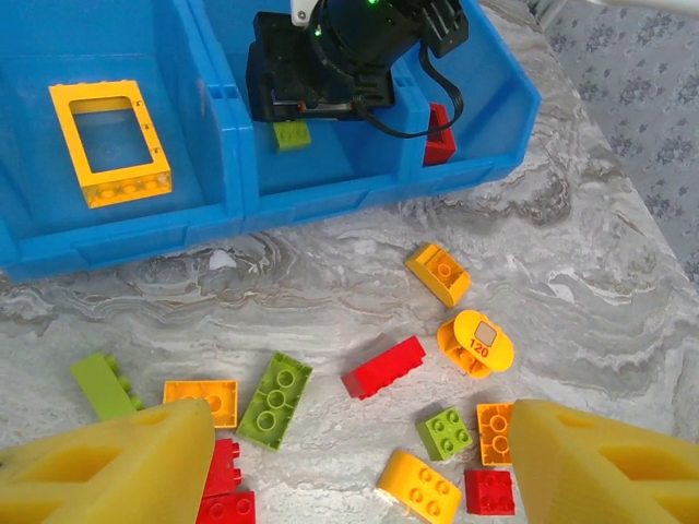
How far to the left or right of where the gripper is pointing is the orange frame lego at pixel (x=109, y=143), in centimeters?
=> 21.3 cm to the left.
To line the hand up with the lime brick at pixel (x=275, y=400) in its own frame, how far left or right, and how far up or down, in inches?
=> 2.4 in to the left, 6.0 in down.
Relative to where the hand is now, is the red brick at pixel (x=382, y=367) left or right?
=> Right.
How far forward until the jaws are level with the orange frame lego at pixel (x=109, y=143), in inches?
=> 11.7 in.
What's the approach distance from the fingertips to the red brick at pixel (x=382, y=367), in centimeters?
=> 19.6 cm.
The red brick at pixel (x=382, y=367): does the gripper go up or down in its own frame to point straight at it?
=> Down.
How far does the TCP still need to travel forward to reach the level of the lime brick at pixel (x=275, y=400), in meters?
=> 0.168 m.
